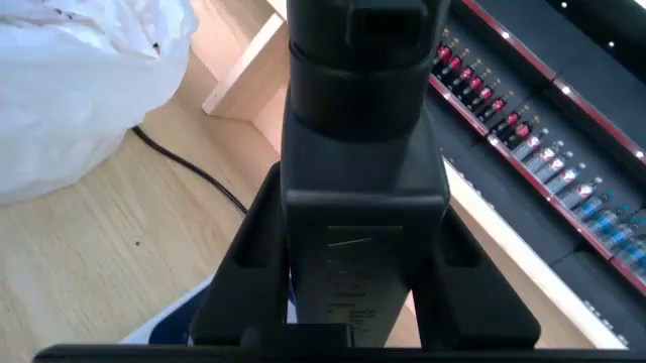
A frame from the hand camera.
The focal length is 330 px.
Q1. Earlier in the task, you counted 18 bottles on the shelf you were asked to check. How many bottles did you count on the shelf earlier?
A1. 18 bottles

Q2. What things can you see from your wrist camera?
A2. I can see a white plastic bag, a black cable, a blue and white item partly hidden by my black gripper, and shelves of bottles.

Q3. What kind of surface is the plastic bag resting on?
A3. A light wooden surface

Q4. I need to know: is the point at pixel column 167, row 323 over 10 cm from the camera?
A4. yes

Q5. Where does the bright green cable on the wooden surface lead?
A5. The cable is black, not green, and it runs from near the white bag to behind your gripper.

